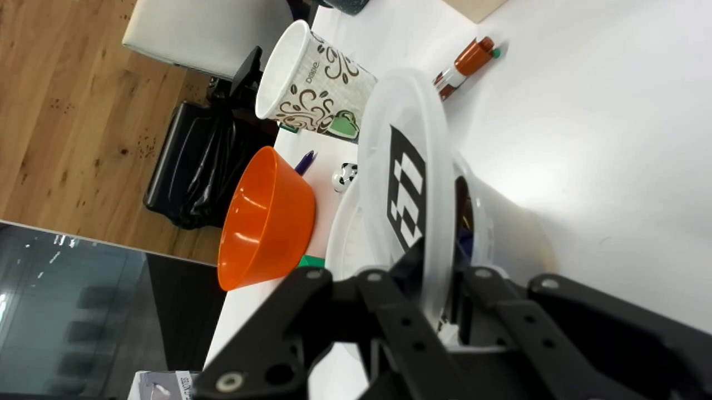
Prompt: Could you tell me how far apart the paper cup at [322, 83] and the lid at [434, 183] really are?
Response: 21.1 cm

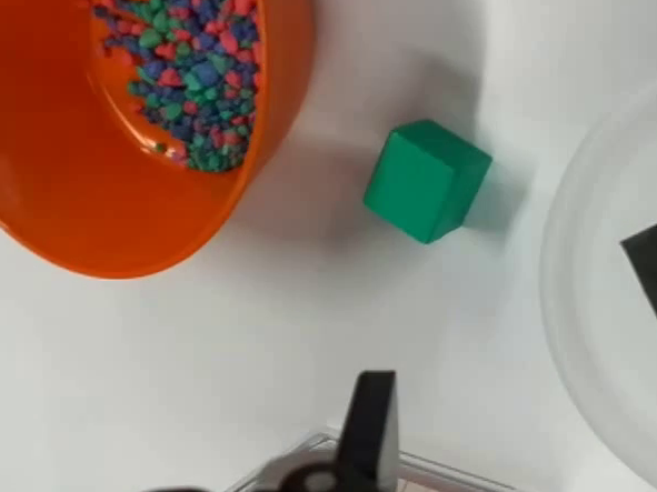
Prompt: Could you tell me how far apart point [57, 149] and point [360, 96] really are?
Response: 13.6 cm

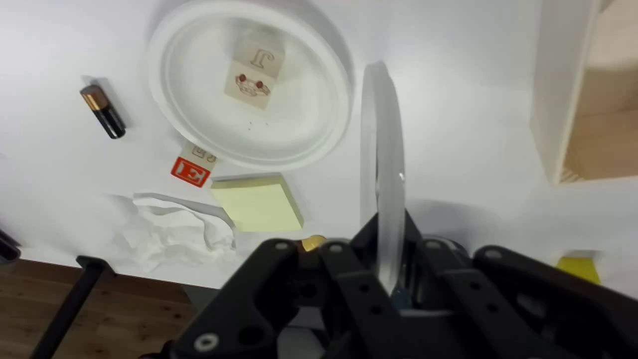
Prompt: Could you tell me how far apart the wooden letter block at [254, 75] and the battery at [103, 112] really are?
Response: 14.9 cm

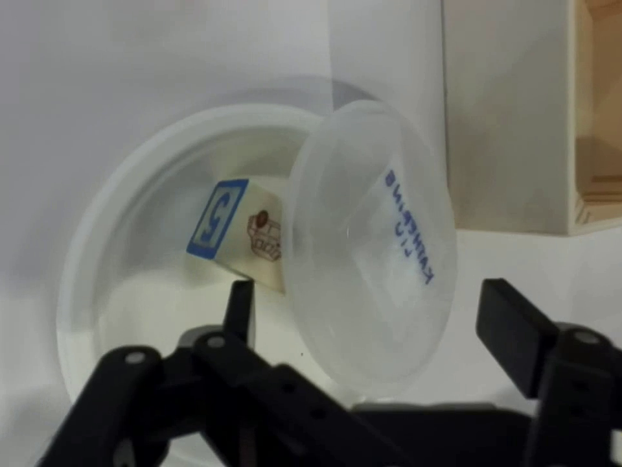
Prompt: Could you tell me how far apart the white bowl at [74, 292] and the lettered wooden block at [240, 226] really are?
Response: 5.7 cm

